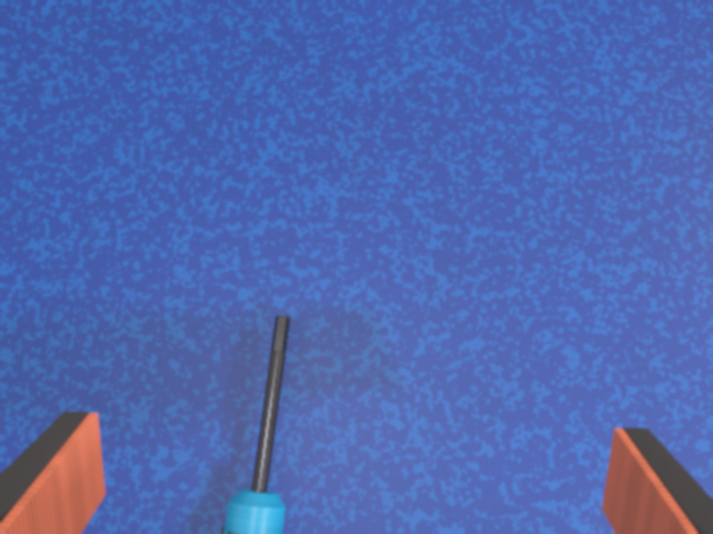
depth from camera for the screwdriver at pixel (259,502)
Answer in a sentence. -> The depth is 16.9 cm.
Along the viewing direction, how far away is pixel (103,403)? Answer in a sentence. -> It's about 18.9 cm away.
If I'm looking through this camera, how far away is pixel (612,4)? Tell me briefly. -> Estimated at 22.3 cm.
